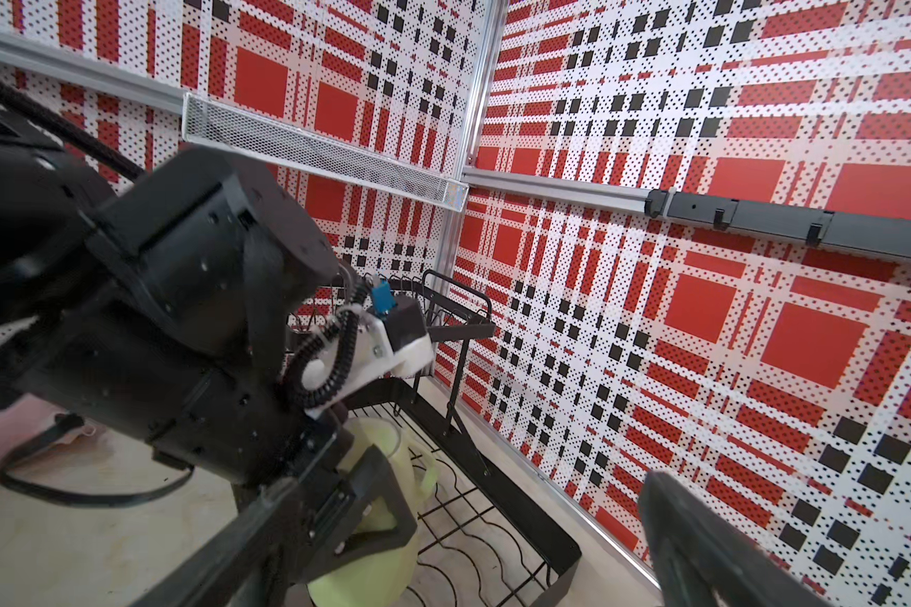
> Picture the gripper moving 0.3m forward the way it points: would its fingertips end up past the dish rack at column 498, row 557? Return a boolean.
True
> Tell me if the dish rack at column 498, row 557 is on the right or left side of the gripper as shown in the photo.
Right
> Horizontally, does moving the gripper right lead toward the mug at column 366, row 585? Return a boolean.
False
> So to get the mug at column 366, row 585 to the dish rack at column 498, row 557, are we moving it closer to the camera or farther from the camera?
Farther
